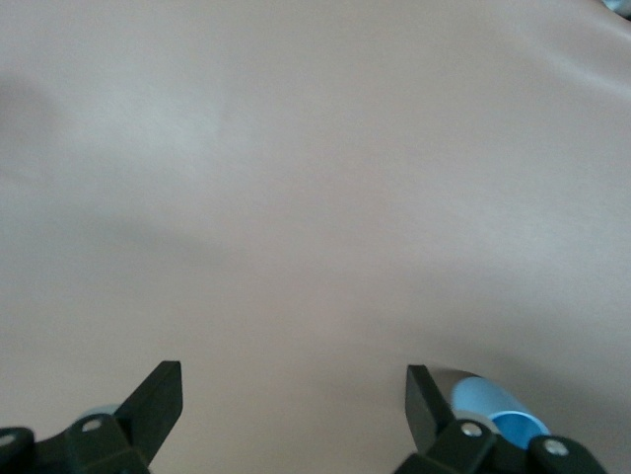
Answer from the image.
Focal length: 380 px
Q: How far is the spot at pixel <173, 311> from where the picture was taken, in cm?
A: 48.8 centimetres
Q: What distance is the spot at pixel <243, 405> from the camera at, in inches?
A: 19.6 inches
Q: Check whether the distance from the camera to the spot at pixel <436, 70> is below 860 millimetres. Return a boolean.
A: true
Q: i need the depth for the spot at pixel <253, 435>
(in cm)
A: 50.0 centimetres
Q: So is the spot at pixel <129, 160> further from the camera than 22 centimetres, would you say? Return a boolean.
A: true
